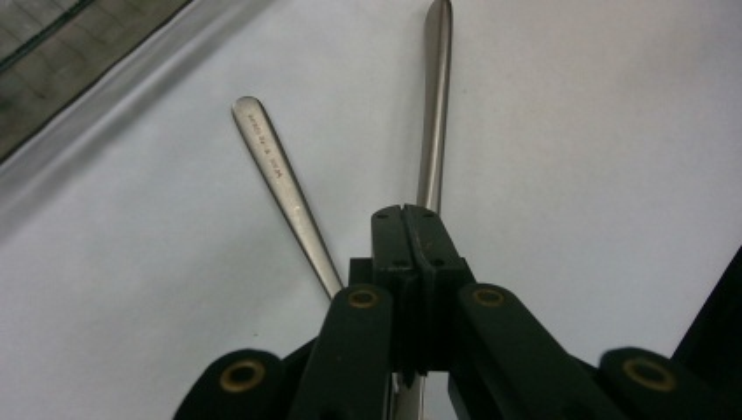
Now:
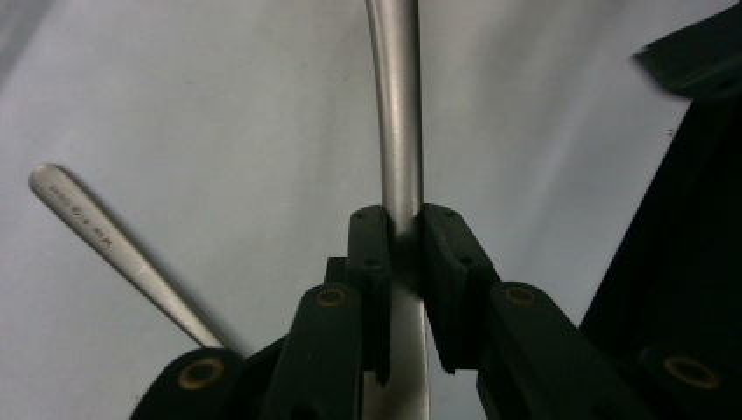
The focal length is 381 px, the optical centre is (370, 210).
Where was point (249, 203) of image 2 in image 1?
[406, 177]
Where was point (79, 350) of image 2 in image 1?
[223, 262]
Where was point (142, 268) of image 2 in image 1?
[301, 205]
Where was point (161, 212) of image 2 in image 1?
[330, 163]
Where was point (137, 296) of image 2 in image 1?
[289, 228]
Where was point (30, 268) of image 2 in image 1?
[206, 178]
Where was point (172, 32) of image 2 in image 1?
[378, 28]
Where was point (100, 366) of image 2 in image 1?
[237, 282]
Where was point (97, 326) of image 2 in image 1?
[245, 245]
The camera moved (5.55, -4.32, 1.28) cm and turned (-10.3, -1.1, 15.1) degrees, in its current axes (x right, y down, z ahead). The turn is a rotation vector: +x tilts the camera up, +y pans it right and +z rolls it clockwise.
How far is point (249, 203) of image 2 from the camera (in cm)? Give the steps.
Match in image 1: (406, 177)
Lens distortion: small
With the camera's turn undone = (406, 177) rotated by (10.3, 1.1, -15.1) degrees = (395, 97)
Disparity in x = 395 − 249 = 146 px
Pixels from centre = 395 − 370 = 25 px
Depth = (focal length × move right − pixels from centre × move ahead) ÷ disparity = (381 × 5.55 − 25 × 1.28) ÷ 146 = (2114.55 − 32) ÷ 146 = 2082.55 ÷ 146 = 14.3 cm
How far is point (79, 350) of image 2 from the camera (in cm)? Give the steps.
Match in image 1: (223, 262)
Lens distortion: small
With the camera's turn undone = (223, 262) rotated by (10.3, 1.1, -15.1) degrees = (243, 228)
Disparity in x = 243 − 79 = 164 px
Pixels from centre = 243 − 370 = -127 px
Depth = (focal length × move right − pixels from centre × move ahead) ÷ disparity = (381 × 5.55 − (-127) × 1.28) ÷ 164 = (2114.55 − (-162.56)) ÷ 164 = 2277.11 ÷ 164 = 13.9 cm
